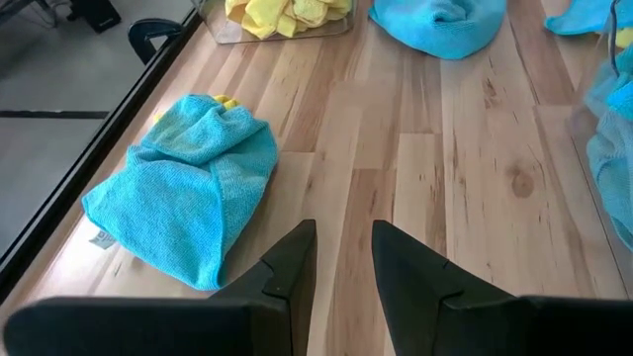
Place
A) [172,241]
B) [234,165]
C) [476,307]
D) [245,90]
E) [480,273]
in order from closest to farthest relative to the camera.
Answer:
[476,307], [480,273], [172,241], [234,165], [245,90]

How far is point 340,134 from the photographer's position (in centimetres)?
35.7

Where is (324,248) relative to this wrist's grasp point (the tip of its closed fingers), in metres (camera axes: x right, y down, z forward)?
(-0.005, 0.040, 0.171)

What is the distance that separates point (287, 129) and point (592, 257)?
0.999ft

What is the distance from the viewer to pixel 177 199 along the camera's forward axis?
0.914ft

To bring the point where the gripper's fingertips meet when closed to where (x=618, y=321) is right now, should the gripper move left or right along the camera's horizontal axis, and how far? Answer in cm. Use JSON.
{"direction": "right", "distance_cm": 2.3}

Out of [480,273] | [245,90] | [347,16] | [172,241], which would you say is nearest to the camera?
[480,273]

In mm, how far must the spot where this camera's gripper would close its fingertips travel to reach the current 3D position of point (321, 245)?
178

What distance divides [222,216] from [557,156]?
302 millimetres

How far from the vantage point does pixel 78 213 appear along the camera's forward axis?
0.359m

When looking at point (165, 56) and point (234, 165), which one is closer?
point (234, 165)

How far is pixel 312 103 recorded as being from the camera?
1.301ft

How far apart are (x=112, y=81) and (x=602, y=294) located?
8.811ft

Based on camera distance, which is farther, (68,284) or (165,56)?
(165,56)

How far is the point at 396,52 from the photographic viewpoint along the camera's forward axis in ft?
1.398

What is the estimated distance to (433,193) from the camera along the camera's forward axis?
0.293 meters

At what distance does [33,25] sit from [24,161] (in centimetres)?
206.6

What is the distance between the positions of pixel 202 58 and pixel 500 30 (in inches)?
17.08

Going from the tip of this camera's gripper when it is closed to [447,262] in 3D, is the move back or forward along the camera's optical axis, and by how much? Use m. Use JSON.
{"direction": "back", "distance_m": 0.036}

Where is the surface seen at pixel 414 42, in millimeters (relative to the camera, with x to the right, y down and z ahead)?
(119, -173, 396)

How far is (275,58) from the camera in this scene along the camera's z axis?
46.9 cm

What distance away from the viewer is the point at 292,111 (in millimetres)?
395

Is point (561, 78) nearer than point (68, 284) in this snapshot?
No

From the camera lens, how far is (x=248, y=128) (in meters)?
0.317

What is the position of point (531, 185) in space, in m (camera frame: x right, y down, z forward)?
(0.188, 0.004, 0.280)

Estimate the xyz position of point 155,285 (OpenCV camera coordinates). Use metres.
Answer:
(-0.148, 0.094, 0.288)

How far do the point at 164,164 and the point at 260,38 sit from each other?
0.298 metres
